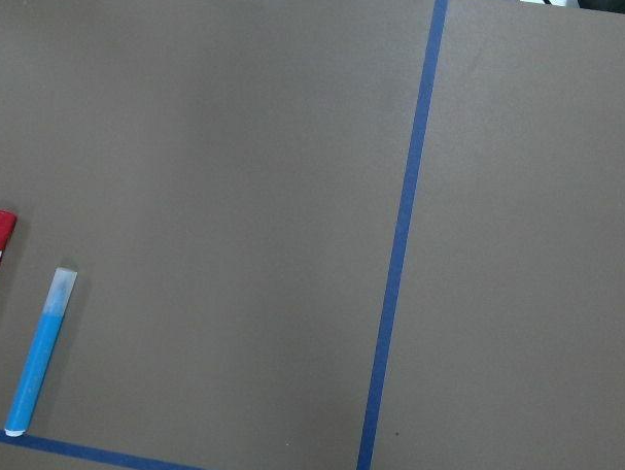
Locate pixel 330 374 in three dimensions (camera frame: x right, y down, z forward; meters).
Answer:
(0.013, 0.107, 0.363)

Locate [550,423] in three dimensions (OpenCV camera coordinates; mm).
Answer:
(178, 141, 351)

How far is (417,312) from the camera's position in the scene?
363mm

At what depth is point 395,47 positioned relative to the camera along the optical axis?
377 millimetres

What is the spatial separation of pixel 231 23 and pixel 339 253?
205 mm

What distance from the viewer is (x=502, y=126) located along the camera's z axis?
0.37m

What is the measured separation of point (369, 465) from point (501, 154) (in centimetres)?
25.9

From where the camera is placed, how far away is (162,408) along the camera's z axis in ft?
1.21

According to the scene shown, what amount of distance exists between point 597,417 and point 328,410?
0.20m

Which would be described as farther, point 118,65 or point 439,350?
point 118,65

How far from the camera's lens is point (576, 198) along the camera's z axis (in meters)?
0.36

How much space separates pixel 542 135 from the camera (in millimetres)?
365

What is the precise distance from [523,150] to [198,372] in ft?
1.00

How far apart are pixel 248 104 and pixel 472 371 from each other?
10.65 inches

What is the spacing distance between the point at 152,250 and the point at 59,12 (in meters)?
0.21

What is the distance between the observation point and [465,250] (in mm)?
363

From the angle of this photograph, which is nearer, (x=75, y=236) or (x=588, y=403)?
(x=588, y=403)

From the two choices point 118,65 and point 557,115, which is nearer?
point 557,115

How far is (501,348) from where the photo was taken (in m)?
0.36

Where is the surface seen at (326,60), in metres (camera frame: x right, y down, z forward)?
(0.012, -0.139, 0.380)

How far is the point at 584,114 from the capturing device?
364 mm
